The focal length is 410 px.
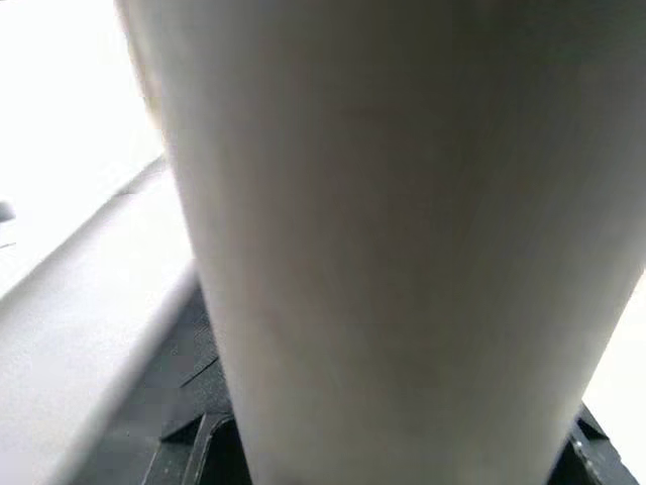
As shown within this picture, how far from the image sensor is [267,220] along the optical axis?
0.140ft

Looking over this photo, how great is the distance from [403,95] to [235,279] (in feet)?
0.095

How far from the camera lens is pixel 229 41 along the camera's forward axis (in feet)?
0.119

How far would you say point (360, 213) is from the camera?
0.129 ft

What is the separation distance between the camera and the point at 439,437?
0.054 meters

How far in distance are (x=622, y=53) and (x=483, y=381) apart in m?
0.037

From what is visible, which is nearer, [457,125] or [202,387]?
[457,125]

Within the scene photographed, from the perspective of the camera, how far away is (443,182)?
0.122ft

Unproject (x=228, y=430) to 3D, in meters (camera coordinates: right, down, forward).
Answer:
(-0.014, 0.030, 0.062)

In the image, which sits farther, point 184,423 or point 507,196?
point 184,423

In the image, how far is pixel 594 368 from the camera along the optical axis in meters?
0.057

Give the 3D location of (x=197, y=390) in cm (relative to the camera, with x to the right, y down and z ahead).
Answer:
(-2.0, 2.5, 6.5)

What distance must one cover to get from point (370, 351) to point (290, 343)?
0.010 metres

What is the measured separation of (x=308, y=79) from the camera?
3.5 centimetres

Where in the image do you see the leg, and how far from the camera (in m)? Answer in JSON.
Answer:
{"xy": [404, 244], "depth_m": 0.040}

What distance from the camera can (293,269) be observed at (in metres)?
0.044

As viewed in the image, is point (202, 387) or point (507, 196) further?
point (202, 387)
